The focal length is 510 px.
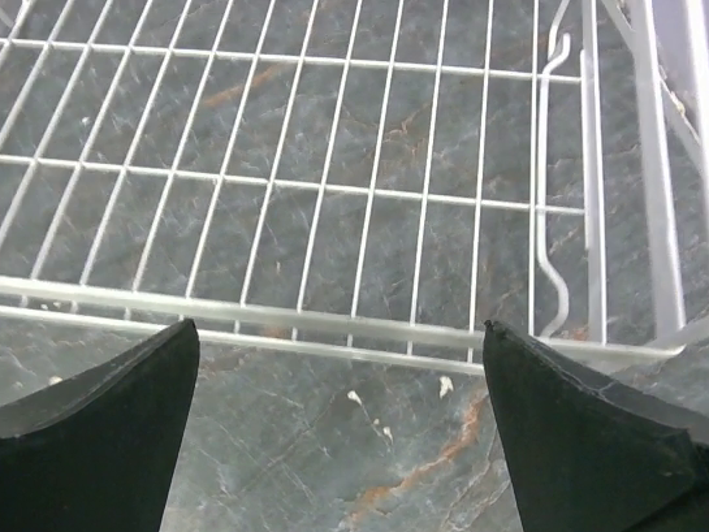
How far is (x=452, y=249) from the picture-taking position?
29.4cm

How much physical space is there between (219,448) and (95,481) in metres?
0.177

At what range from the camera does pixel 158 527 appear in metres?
0.116

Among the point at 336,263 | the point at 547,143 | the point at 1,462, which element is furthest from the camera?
the point at 547,143

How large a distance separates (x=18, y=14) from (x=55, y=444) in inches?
16.85

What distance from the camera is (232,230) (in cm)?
30.3

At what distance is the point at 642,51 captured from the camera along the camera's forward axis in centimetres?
21.8

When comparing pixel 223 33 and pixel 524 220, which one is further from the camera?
pixel 223 33

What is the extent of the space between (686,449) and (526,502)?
61 millimetres

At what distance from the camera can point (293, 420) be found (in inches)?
10.17

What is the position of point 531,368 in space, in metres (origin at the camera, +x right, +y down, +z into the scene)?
(0.039, 0.023, 0.113)

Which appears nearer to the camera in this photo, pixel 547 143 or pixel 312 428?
pixel 312 428

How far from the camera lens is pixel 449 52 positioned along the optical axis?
1.161ft

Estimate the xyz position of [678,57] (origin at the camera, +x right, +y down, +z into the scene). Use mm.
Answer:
(250, -161, 398)

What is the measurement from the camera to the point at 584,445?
8.8 cm

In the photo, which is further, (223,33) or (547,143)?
(223,33)

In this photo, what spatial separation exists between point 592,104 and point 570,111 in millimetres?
15

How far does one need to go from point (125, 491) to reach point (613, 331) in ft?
0.835

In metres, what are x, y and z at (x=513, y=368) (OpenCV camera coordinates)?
(0.039, 0.025, 0.125)

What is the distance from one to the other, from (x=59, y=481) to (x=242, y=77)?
0.321 m

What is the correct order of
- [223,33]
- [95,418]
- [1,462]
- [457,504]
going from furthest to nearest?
[223,33] → [457,504] → [95,418] → [1,462]

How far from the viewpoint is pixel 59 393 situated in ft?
0.298

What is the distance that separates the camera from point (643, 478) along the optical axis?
71 mm
